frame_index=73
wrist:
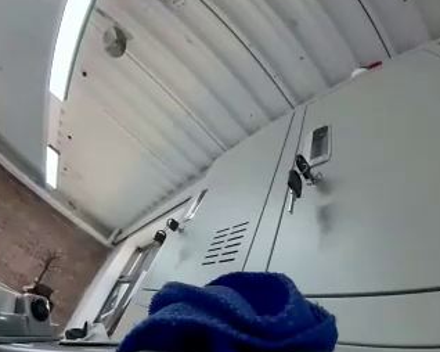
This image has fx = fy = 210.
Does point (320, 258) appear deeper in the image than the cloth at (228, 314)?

yes

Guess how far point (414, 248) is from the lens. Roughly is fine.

4 inches

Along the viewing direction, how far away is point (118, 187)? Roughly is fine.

121 inches

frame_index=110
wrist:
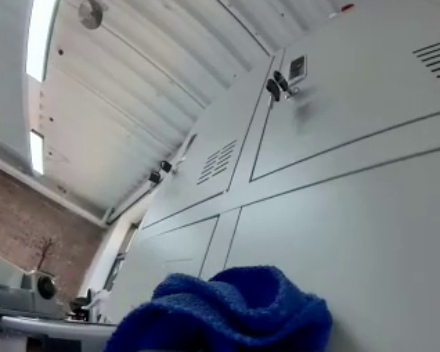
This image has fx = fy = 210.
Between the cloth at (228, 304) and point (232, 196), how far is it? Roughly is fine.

5 inches

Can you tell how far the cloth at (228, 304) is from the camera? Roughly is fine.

3 inches

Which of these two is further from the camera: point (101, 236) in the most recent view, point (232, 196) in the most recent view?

point (101, 236) in the most recent view

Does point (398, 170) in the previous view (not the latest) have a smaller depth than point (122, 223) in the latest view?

yes

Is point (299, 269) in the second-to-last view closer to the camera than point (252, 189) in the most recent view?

yes

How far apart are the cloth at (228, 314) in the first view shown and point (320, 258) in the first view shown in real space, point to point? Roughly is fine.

4 inches

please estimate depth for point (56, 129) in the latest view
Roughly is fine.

103 inches

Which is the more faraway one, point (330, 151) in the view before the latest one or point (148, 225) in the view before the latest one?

point (148, 225) in the view before the latest one

